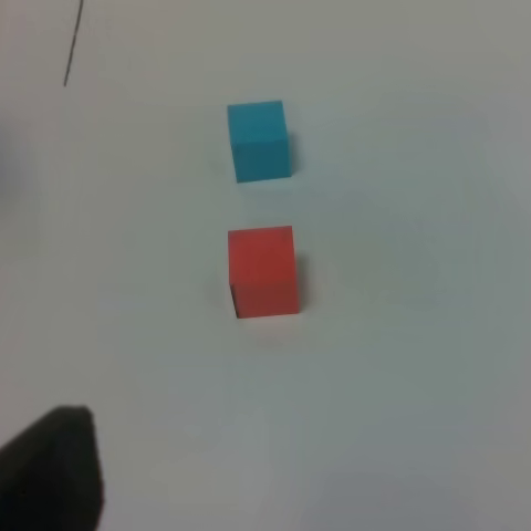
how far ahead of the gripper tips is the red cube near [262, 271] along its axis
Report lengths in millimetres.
roughly 260 millimetres

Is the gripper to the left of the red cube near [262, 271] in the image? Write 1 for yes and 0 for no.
0

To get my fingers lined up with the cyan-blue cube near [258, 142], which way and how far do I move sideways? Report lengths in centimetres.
3.7 centimetres to the left

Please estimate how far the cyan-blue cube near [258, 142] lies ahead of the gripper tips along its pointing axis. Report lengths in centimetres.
roughly 35.9 centimetres

